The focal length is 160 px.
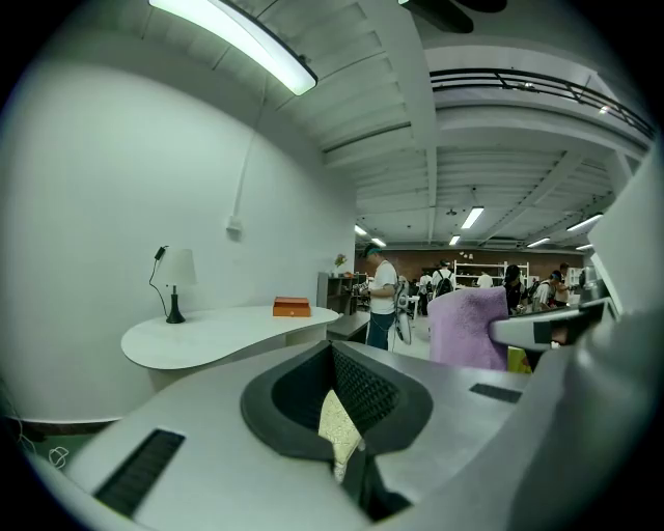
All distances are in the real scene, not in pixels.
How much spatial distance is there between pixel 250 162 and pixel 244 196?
299 millimetres

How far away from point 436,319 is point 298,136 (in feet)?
6.51

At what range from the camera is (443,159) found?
159.1 centimetres

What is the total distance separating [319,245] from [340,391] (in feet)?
5.68

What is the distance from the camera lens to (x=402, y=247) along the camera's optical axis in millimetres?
4938

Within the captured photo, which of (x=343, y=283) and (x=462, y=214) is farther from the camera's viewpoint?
(x=462, y=214)

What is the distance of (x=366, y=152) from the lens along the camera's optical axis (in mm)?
1537

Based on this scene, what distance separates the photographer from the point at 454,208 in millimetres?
2725

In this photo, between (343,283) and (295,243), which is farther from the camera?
(343,283)

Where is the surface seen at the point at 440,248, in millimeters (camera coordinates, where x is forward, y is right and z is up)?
(4473, 3632, 553)

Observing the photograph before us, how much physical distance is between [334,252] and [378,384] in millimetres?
2016

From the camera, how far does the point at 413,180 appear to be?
2.18m

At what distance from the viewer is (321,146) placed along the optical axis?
1.71 metres

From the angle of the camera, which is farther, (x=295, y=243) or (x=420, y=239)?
(x=420, y=239)

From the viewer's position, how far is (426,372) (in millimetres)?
63

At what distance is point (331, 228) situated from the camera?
6.546 feet

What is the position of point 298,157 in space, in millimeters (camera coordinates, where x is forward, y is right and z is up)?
(1442, -317, 1136)

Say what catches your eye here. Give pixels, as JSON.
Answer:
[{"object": "orange box", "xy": [291, 306]}, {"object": "cream seat", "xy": [337, 429]}, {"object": "lamp", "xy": [173, 281]}]
